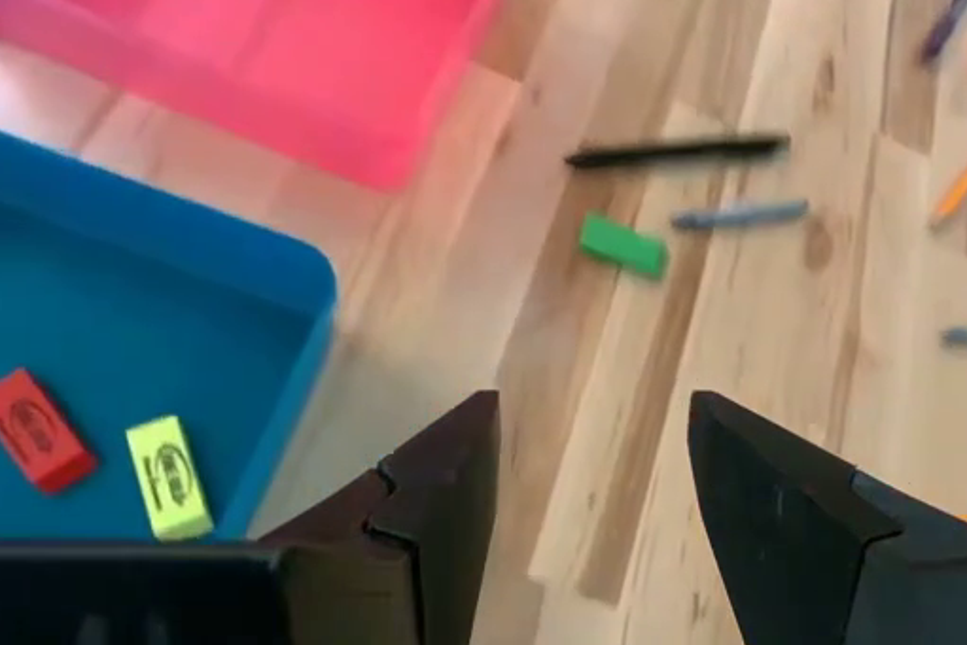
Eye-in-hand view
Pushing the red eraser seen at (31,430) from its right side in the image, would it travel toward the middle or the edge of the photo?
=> the edge
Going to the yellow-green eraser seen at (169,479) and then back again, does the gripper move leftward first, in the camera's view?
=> yes
